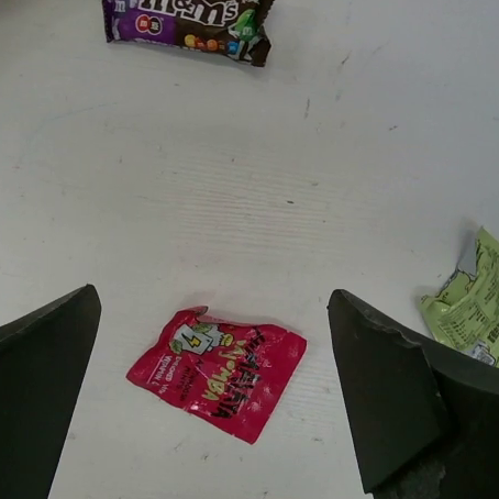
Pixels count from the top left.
1. To centre the green packet at pixel (492, 313) in a zoomed-in view, which direction should the image itself be dragged, right or left?
left
2. To avoid crossing, the arm entering from the image's right edge should take which object, the green packet at pixel (492, 313) or the red-pink pouch?
the green packet
